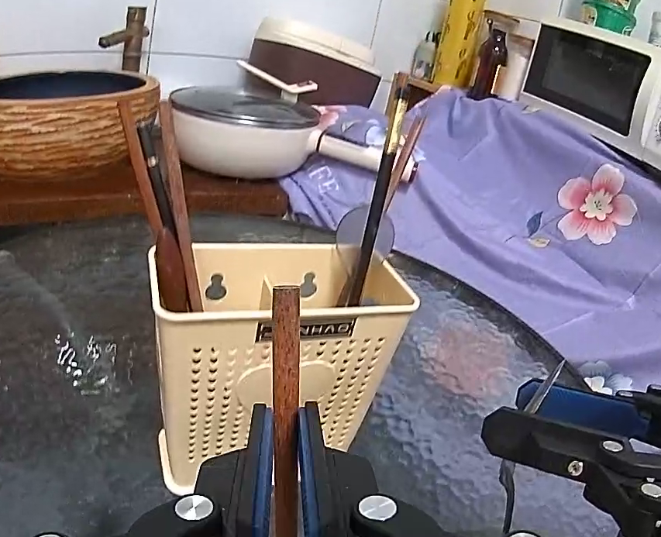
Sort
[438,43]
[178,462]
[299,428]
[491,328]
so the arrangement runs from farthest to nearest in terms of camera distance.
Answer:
[438,43] → [491,328] → [178,462] → [299,428]

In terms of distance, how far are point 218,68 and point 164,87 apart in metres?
0.143

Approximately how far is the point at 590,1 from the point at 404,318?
1.086m

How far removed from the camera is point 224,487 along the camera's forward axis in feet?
0.280

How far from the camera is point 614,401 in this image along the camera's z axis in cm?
16.4

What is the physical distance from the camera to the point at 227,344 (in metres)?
0.227

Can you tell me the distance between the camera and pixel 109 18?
2.938 feet

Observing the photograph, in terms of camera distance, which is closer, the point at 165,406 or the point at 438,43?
the point at 165,406

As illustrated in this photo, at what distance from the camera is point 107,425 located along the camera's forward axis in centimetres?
32.0

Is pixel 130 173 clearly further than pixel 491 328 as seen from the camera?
Yes

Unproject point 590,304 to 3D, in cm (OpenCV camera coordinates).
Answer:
(44.1, 5.4, 71.8)

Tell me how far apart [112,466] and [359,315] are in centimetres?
20.8

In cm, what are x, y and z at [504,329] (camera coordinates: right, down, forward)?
(22.1, 7.5, 57.3)

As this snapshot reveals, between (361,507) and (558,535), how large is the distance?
0.343 metres

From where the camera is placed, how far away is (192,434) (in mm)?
256

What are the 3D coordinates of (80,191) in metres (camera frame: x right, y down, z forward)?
(-0.389, -0.127, 0.668)

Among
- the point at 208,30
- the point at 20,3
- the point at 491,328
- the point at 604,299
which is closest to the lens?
the point at 491,328

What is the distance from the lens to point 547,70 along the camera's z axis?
3.203 feet

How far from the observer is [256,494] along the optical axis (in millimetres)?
83

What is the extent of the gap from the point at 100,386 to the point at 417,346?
1.054 ft

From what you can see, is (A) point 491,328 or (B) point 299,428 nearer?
(B) point 299,428

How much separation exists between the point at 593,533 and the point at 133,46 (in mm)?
1117

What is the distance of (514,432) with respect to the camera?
5.84 inches
